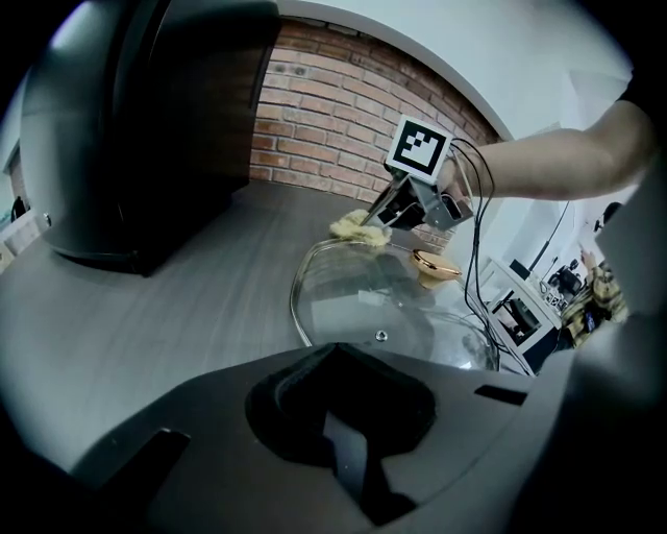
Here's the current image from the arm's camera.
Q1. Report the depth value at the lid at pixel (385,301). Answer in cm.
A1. 18.9 cm

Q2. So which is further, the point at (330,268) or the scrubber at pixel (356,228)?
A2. The scrubber at pixel (356,228)

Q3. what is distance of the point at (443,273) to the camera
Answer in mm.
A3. 150 mm

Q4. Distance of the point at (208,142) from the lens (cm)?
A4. 16.5 cm

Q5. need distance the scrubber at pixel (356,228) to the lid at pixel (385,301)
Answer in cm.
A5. 13.0 cm

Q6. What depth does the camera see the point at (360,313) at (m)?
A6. 0.165 m

